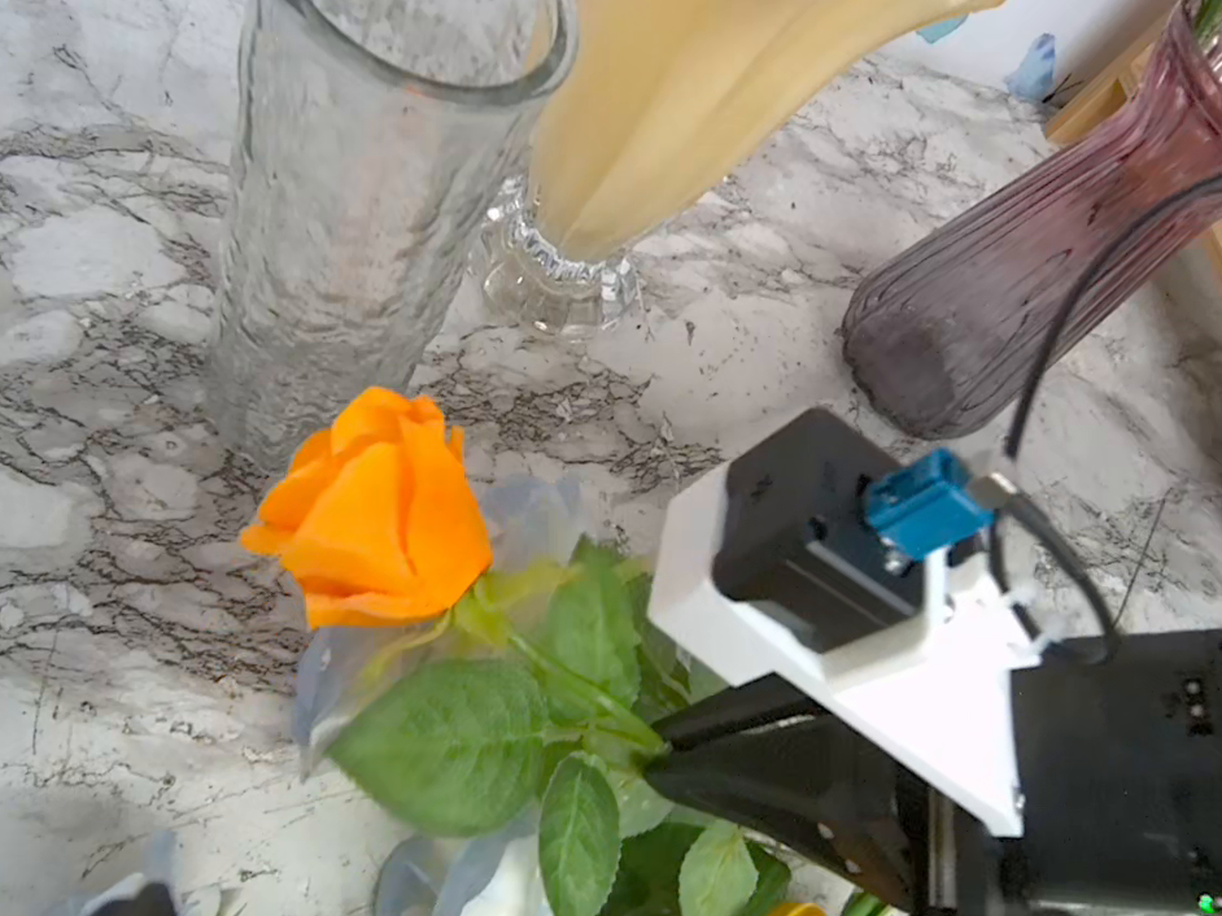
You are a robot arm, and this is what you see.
If the centre marker had to be moved to sit on the purple vase, should the marker go right or left?
right

Pulling a string tight with the orange rose at x=374, y=530 as the anchor and the purple vase as the far end, which way does it stretch in the image, right or left?
right

Would `dist(the orange rose at x=374, y=530) < dist(the purple vase)` evaluate to true, with dist measured from the camera?
yes

With scissors working down from the picture's top, which of the orange rose at x=374, y=530 or the purple vase do they reach first?
the purple vase

In a camera frame with z pointing forward, is the z-offset from the purple vase to the orange rose at x=374, y=530 positive or negative?
negative

Would someone who claims the orange rose at x=374, y=530 lies left of the image centre be mistaken?
no

